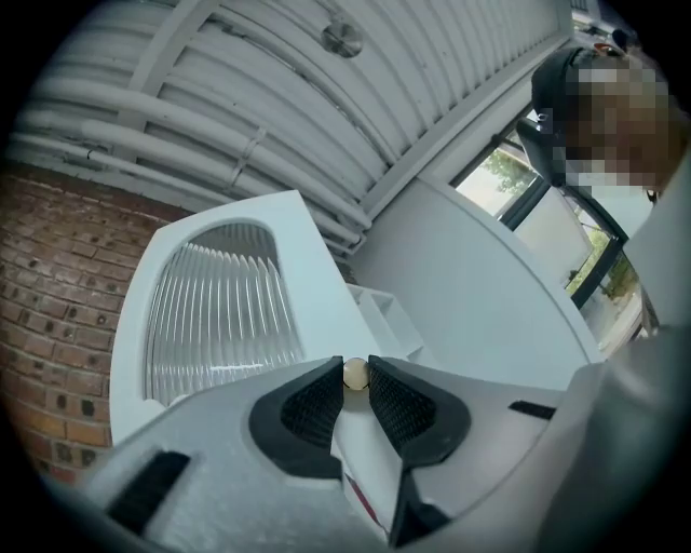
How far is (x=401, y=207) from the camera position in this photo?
135.1cm

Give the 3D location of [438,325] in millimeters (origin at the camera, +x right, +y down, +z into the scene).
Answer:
(601, 344, 1017)

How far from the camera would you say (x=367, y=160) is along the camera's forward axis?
4.024ft

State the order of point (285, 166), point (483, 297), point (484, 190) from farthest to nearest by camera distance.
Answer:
point (484, 190), point (483, 297), point (285, 166)

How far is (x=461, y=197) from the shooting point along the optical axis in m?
1.02

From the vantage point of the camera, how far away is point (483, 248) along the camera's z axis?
0.90 meters

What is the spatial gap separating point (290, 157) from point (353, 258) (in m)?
1.03

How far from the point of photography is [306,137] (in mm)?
907

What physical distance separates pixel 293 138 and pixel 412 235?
3.726 feet

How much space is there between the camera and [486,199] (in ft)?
3.88

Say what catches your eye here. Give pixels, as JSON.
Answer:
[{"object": "ribbed glass pane", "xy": [217, 314]}]

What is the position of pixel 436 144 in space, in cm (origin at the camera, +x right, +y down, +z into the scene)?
(72.9, -112.4, 107.4)

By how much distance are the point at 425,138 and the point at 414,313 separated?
4.991 feet

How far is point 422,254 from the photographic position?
46.16 inches

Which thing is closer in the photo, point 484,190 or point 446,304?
point 446,304

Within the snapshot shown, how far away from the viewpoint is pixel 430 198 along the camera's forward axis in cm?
119.0

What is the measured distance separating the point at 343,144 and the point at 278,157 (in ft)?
2.11

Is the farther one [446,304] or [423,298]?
[423,298]
